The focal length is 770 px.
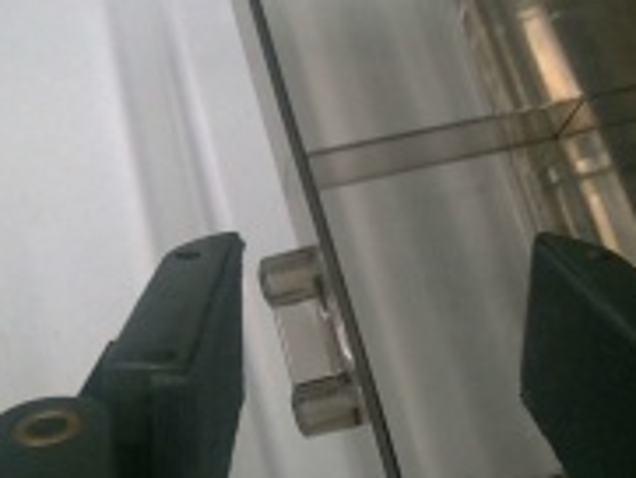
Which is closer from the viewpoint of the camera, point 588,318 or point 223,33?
point 588,318

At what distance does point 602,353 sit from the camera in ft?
0.258

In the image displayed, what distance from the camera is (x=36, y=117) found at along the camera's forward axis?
201 millimetres

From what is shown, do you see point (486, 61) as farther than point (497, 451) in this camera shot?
Yes

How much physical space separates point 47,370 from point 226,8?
0.115 meters

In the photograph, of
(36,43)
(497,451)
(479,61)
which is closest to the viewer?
(497,451)

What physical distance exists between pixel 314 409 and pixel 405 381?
5.9 centimetres

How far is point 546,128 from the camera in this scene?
200mm

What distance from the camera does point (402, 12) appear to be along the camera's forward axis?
0.235 metres

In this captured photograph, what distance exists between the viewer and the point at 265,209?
0.203 meters

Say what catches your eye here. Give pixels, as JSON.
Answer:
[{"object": "small clear handle", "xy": [314, 342]}]

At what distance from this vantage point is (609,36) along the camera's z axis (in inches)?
6.71

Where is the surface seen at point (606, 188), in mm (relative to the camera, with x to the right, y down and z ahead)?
(67, -12, 179)

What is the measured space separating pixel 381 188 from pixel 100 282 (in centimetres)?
7.9

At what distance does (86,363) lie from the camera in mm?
179

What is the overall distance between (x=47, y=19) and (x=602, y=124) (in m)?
0.150

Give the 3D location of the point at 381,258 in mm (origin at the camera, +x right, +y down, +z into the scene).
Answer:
(17, 5, 203)

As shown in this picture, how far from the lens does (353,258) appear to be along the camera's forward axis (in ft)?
0.662
